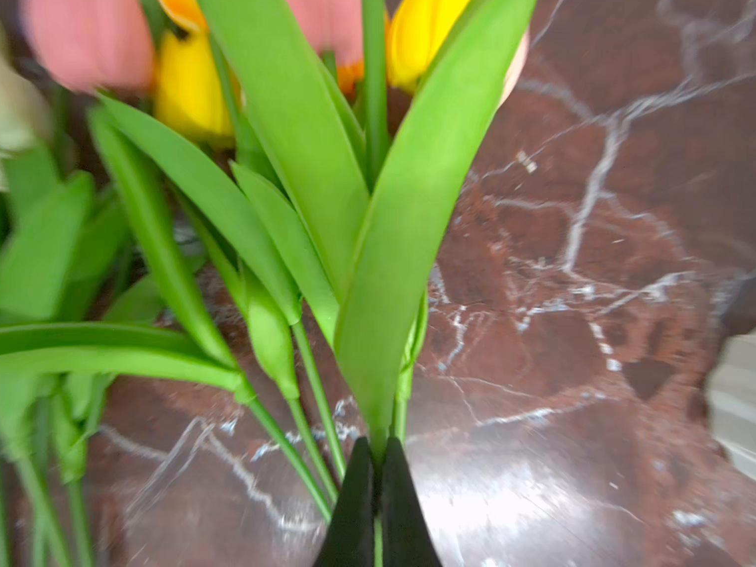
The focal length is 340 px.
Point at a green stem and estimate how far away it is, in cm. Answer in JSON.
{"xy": [261, 414], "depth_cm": 15.5}
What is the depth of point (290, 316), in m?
0.150
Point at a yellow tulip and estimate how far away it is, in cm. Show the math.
Position in the image: (189, 97)
Endpoints: (154, 100), (219, 82)
Span in pixels = √((219 - 154)² + (100 - 82)²) = 67 px
Actual span ≈ 2.8 cm
Distance = focal length · actual span / span in pixels = 340 · 2.8 / 67 = 14.2 cm
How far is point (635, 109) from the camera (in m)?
0.180
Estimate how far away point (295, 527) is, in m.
0.173
